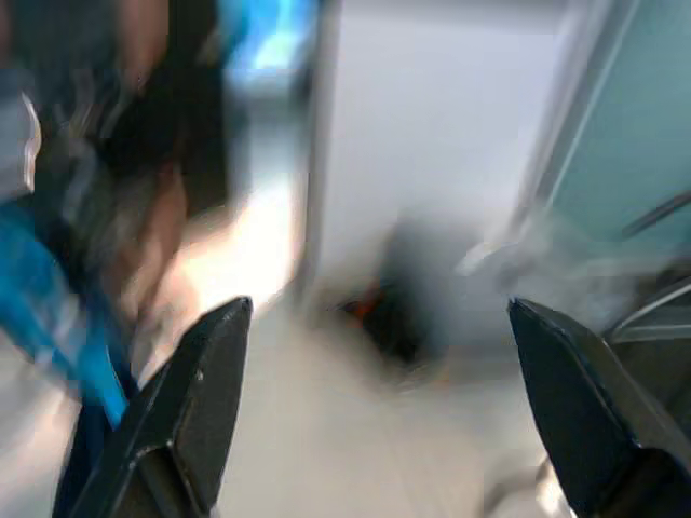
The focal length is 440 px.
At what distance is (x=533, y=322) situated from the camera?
0.327ft

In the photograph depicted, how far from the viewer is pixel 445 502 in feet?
3.025

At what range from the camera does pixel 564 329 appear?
0.294ft

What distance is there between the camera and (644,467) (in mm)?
64

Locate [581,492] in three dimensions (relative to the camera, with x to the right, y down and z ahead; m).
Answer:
(0.043, 0.044, 0.079)

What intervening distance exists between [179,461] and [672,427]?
0.251 ft

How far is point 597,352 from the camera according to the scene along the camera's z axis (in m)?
0.081

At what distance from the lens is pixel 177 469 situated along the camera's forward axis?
0.222 feet

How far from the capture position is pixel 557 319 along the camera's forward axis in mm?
95

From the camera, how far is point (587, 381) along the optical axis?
7.7cm

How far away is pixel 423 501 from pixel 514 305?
3.172 ft

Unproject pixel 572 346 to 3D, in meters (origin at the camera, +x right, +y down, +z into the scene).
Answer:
(0.044, 0.019, 0.083)

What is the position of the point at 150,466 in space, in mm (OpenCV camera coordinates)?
(-30, 33, 65)

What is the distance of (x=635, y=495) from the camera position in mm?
71
